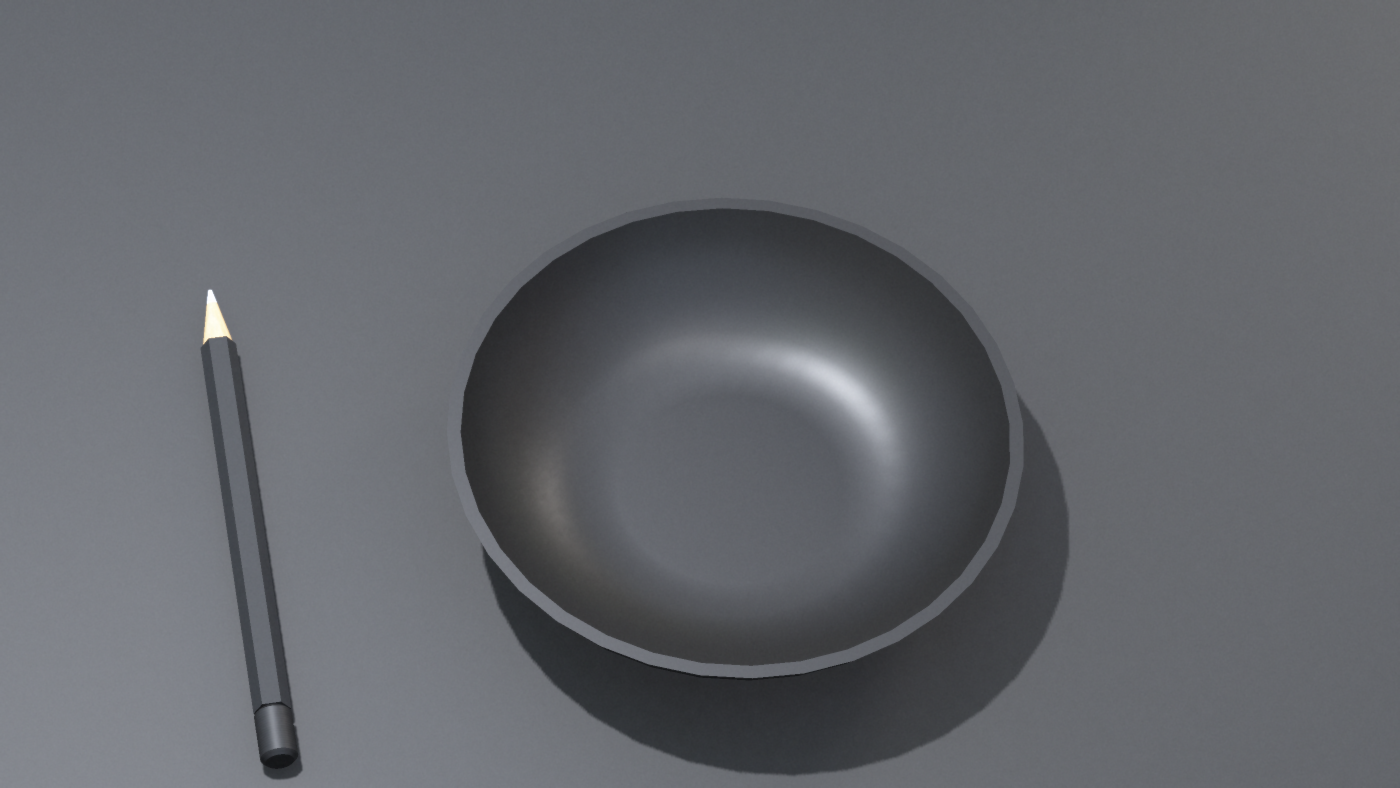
the bowl at (735, 438) camera depth: 906 millimeters
the pencil at (247, 544) observed depth: 880 millimeters
estimated 3D distance, the pencil at (247, 544) to the bowl at (735, 438): 113 millimeters
the spot at pixel (650, 585) camera distance: 883 millimeters
the spot at pixel (1033, 320)–the spot at pixel (644, 489) distance: 104 millimeters
the spot at pixel (580, 474) depth (from camera): 899 millimeters
the spot at pixel (735, 674)–the spot at pixel (1065, 298) distance: 147 millimeters
